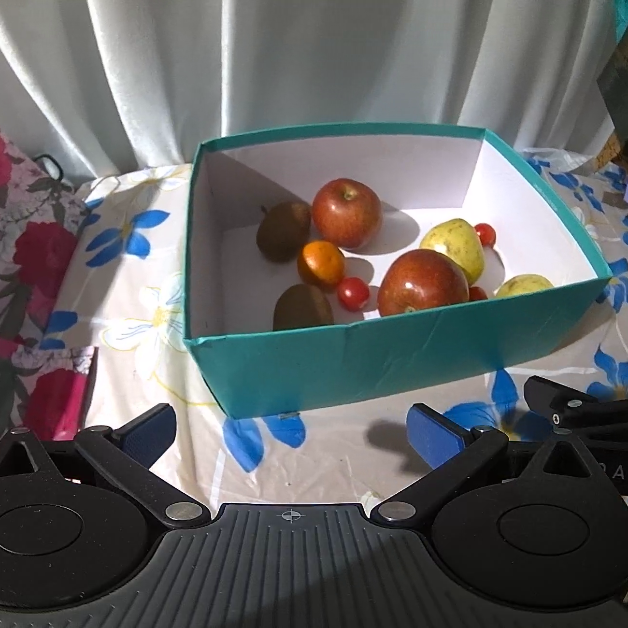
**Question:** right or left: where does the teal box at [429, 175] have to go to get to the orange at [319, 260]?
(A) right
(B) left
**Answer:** B

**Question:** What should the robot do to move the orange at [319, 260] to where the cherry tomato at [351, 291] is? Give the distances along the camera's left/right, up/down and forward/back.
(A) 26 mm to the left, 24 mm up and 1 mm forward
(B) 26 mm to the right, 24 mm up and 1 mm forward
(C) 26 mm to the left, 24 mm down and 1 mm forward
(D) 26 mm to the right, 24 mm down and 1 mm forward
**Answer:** D

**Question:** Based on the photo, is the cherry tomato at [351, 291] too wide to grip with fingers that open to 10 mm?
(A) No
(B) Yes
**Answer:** B

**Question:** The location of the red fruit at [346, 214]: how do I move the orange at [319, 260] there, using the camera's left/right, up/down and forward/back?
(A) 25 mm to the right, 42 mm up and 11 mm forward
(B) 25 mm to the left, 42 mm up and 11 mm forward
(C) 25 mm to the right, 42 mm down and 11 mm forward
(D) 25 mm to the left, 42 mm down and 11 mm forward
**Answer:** A

